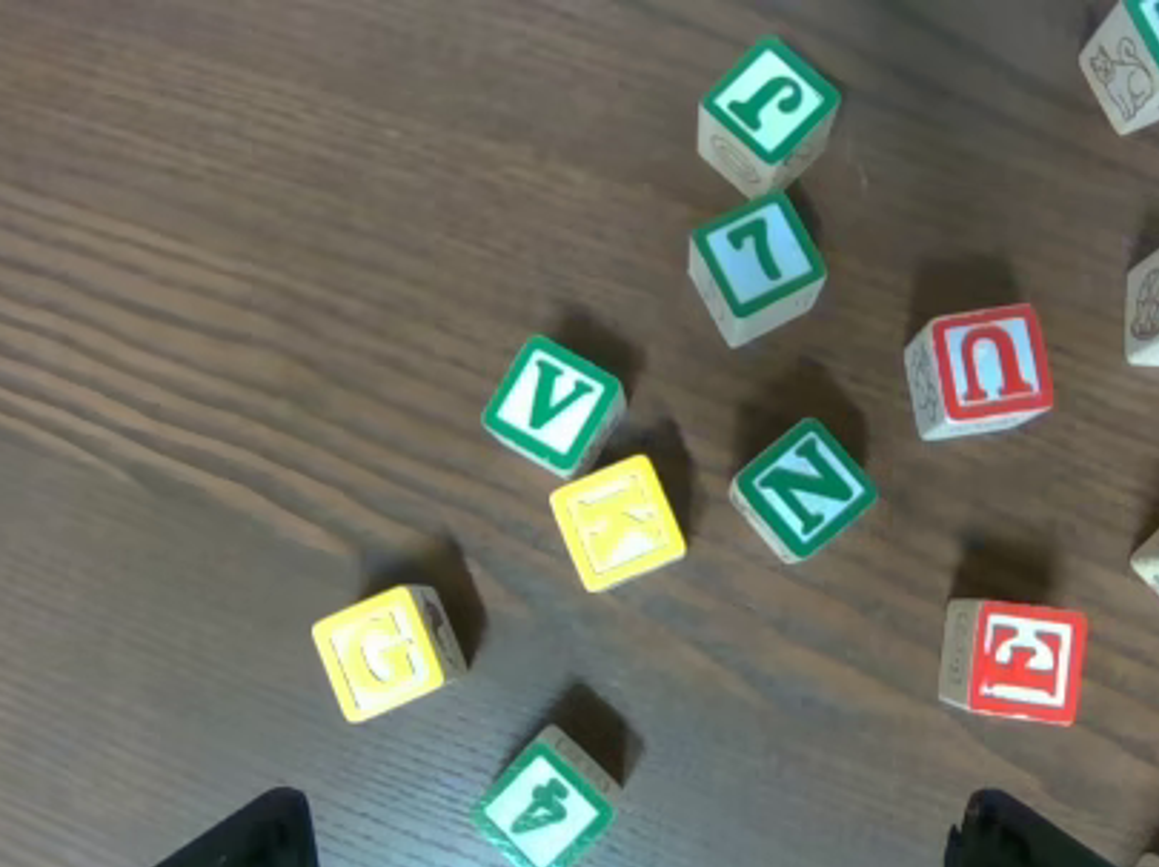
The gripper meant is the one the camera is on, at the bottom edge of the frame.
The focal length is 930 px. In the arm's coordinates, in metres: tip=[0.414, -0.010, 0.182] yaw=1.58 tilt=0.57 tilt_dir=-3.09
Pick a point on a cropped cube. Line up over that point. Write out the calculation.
Cropped cube: pixel (774, 101)
Spot straight below the gripper: (638, 699)
Gap right in the image ~ 0.039 m
Gap up in the image ~ 0.172 m
Image right, in the arm's axes = (cos(yaw), sin(yaw)) = (cos(1.58), sin(1.58)) = (-0.009, 1.000)
Image up, in the arm's axes = (-sin(yaw), cos(yaw)) = (-1.000, -0.009)
Move = gap right * image right + gap up * image up = 0.039 * (-0.009, 1.000) + 0.172 * (-1.000, -0.009) = (-0.172, 0.037) m
New position = tip + move = (0.414, -0.010) + (-0.172, 0.037) = (0.242, 0.027) m
Length of the move = sqrt((-0.172)**2 + 0.037**2) = 0.176 m
Lined up to begin with (within 0.02 m)? 0.176 >= 0.02, so no
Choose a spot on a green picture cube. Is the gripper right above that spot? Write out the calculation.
Green picture cube: pixel (805, 490)
Spot straight below the gripper: (638, 699)
Gap right in the image ~ 0.046 m
Gap up in the image ~ 0.059 m
Image right, in the arm's axes = (cos(yaw), sin(yaw)) = (cos(1.58), sin(1.58)) = (-0.009, 1.000)
Image up, in the arm's axes = (-sin(yaw), cos(yaw)) = (-1.000, -0.009)
Move = gap right * image right + gap up * image up = 0.046 * (-0.009, 1.000) + 0.059 * (-1.000, -0.009) = (-0.059, 0.045) m
New position = tip + move = (0.414, -0.010) + (-0.059, 0.045) = (0.355, 0.035) m
Length of the move = sqrt((-0.059)**2 + 0.045**2) = 0.074 m
Lined up (within 0.02 m)? 0.074 >= 0.02, so no
